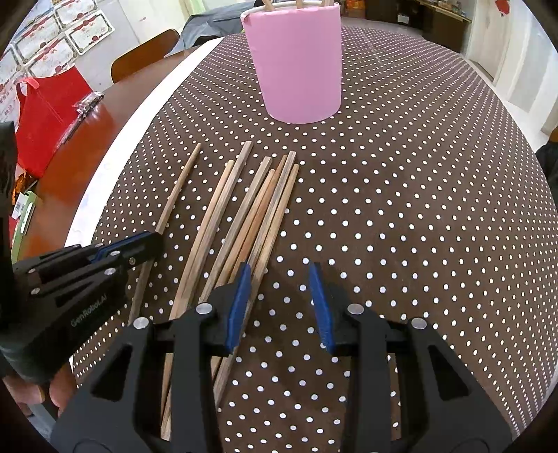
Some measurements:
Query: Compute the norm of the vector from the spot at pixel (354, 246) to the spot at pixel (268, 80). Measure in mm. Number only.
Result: 147
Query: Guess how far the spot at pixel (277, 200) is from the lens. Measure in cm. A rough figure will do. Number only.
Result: 15
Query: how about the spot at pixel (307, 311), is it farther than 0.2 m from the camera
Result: No
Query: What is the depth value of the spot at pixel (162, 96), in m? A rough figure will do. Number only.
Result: 0.29
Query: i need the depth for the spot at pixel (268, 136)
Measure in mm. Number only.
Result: 190
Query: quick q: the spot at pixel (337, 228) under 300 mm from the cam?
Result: Yes
